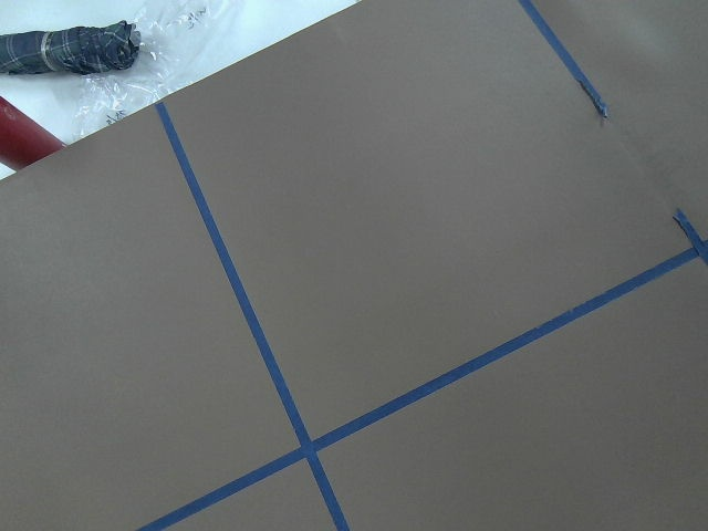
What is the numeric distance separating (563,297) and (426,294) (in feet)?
0.408

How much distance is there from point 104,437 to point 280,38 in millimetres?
525

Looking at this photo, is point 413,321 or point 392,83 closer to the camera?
point 413,321

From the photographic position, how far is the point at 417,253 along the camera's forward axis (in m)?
0.495

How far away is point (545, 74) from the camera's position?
1.725ft

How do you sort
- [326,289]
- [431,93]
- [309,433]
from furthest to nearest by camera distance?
[431,93]
[326,289]
[309,433]

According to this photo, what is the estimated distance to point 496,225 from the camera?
0.493m

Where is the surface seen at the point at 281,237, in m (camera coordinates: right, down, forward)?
(-0.073, -0.031, 0.512)

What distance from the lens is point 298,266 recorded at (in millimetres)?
504

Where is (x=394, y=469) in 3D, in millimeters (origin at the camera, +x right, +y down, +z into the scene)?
(35, 176, 450)

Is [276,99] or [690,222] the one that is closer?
[690,222]

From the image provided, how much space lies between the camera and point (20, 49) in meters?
0.674

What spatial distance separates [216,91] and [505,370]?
1.358 feet

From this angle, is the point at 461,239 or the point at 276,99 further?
the point at 276,99

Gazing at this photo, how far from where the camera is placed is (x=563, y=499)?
0.431m

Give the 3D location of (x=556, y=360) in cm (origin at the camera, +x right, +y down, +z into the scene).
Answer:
(18.0, 8.2, 45.8)

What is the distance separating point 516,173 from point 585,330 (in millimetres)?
162

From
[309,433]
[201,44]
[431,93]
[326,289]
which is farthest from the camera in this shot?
[201,44]

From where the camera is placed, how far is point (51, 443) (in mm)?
486

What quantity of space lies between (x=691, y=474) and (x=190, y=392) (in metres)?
0.442

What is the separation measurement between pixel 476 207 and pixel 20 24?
0.700 meters

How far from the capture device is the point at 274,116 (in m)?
0.545

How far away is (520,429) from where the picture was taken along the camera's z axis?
0.448m
